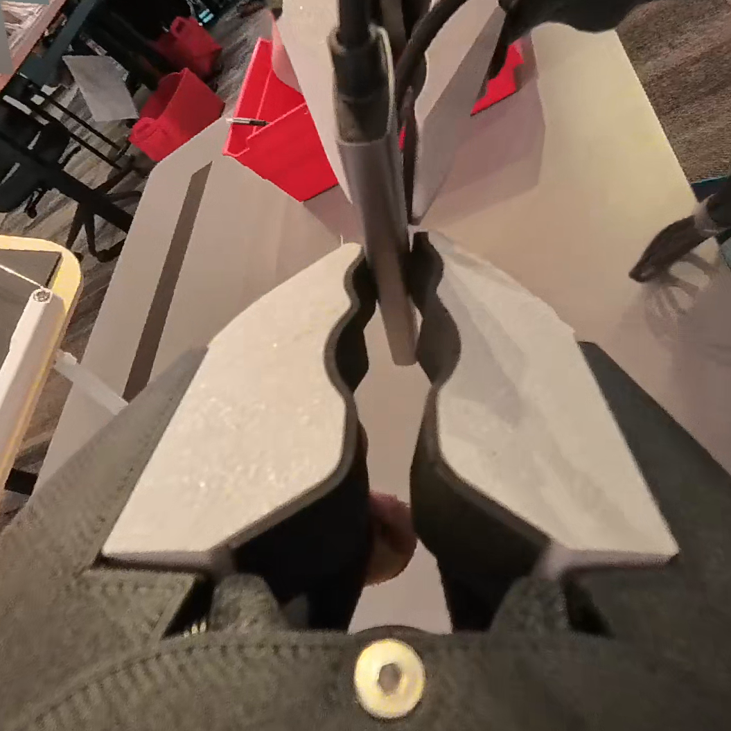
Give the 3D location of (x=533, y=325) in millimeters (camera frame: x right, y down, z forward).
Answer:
(29, -8, 96)

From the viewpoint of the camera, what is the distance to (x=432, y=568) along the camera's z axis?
1.137ft

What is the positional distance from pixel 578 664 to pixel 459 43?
139 millimetres

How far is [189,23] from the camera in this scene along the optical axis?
10.508 feet

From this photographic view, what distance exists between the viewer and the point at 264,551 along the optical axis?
69mm

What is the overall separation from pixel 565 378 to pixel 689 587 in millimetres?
33

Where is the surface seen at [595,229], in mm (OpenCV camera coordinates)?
(158, -96, 365)

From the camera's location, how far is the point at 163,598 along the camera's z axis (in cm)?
6.4

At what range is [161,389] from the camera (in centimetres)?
8.8

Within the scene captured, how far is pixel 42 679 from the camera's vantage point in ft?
0.192

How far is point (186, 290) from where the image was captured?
27.49 inches

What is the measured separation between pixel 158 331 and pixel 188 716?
2.272 ft

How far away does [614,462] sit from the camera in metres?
0.074

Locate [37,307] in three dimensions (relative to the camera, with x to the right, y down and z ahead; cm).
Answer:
(-25.0, -4.9, 43.9)

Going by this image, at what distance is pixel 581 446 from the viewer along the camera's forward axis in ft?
0.249
